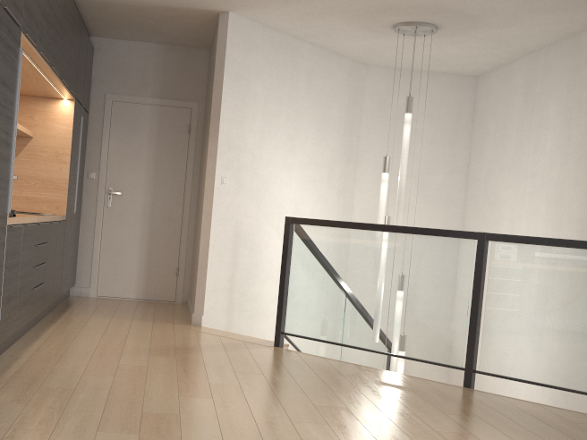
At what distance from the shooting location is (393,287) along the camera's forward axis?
5.53 metres

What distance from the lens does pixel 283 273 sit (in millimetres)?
6060

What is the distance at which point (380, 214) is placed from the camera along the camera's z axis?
6.84 metres

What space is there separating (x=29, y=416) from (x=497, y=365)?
2957 mm

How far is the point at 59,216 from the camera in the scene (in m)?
6.52

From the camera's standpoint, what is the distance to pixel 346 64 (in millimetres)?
8308

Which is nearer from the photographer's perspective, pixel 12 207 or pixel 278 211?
pixel 12 207

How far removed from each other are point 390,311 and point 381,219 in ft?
4.77

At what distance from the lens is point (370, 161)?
8.63m

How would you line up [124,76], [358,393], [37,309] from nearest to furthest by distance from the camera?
[358,393]
[37,309]
[124,76]

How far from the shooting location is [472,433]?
3968 millimetres

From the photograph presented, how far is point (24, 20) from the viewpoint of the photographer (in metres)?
4.42

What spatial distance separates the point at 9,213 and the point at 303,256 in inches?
90.3

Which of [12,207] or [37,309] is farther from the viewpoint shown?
[12,207]

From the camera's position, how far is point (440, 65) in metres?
8.38

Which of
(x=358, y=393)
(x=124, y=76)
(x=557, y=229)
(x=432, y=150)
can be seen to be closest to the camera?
(x=358, y=393)

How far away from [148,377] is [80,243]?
3.98 metres

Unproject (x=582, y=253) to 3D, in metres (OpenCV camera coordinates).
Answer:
(1.69, 0.20, 4.82)

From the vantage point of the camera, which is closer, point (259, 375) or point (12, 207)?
point (259, 375)

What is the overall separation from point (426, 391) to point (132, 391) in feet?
6.07

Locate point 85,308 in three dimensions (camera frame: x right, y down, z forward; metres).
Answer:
(-1.93, 0.82, 7.24)

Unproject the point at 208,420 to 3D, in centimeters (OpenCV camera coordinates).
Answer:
(-40, 94, 367)

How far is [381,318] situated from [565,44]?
3044 mm
